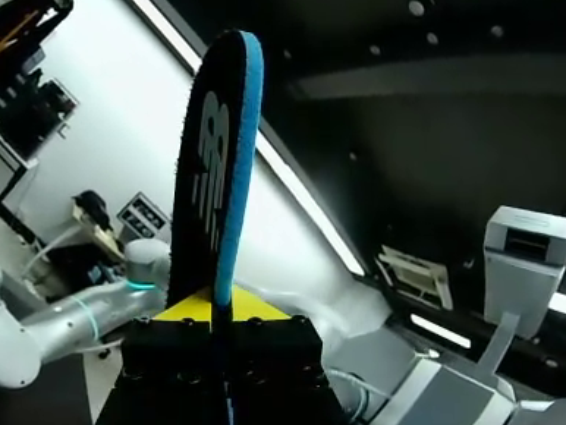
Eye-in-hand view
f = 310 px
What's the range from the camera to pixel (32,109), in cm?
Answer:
That's 179.7 centimetres.
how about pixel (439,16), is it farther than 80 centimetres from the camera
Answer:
Yes.
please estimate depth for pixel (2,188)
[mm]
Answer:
Somewhere near 2036 millimetres.
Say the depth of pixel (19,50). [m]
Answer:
1.429 metres, roughly.
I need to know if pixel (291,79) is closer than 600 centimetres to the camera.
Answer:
Yes.
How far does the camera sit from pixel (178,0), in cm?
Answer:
233.5 centimetres or so.
